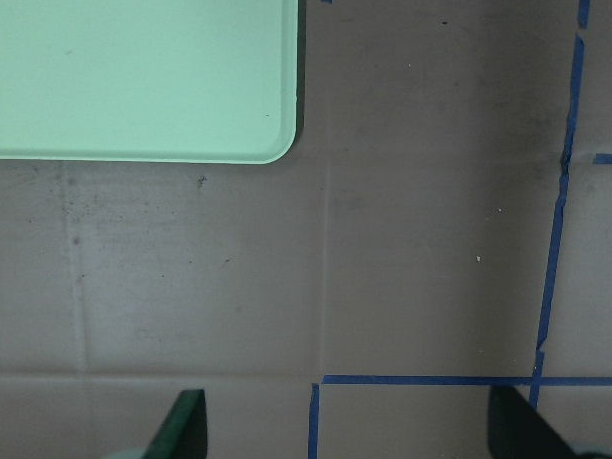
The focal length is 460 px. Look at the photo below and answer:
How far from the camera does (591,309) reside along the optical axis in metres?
0.477

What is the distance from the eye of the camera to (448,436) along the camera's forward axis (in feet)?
1.663

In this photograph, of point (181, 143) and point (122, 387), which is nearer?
point (181, 143)

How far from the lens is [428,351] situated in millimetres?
486

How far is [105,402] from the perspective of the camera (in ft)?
1.619

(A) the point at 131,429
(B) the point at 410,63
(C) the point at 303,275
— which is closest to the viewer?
(B) the point at 410,63

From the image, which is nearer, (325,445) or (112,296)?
(112,296)

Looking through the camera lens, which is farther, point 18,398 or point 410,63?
point 18,398

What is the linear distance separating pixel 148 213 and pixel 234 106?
13.3 centimetres

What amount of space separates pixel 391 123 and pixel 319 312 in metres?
0.201

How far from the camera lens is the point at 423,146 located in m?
0.443

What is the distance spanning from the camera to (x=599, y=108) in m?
0.436

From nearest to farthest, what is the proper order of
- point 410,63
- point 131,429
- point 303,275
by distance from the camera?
point 410,63, point 303,275, point 131,429

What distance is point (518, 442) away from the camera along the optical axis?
123 mm

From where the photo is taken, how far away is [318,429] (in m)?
0.503

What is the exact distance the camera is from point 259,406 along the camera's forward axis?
1.631 feet

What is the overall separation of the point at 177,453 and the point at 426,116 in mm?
389

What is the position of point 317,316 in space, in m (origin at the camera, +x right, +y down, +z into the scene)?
(0.012, 0.089, 0.477)

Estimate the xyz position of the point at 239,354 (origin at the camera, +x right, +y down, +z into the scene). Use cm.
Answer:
(-6.9, 13.1, 48.4)

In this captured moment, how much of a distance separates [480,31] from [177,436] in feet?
1.408

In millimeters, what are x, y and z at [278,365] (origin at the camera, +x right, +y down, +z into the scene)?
(-29, 143, 487)

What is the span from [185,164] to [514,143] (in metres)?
0.315

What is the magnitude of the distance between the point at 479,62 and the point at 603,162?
15.7 cm
